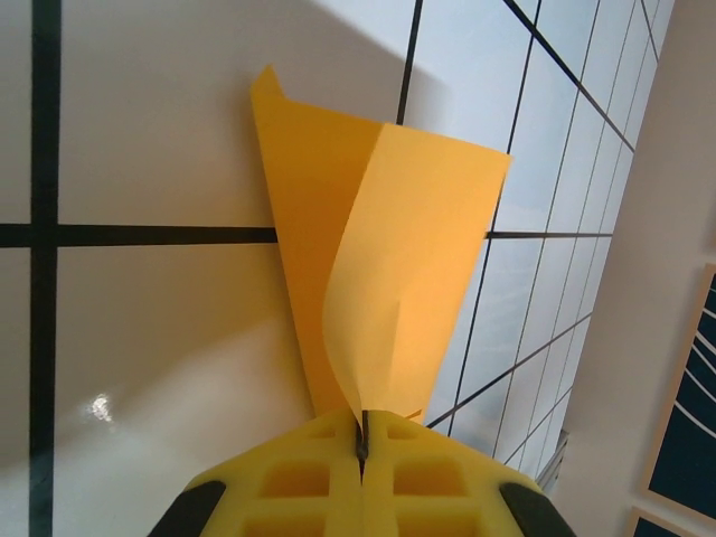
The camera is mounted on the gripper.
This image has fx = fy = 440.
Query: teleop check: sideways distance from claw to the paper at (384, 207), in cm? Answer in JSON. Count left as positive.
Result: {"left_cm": -0.6}
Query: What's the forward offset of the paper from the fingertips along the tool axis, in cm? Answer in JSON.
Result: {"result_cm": 4.0}
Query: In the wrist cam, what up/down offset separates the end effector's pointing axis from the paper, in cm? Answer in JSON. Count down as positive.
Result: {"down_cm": -3.7}
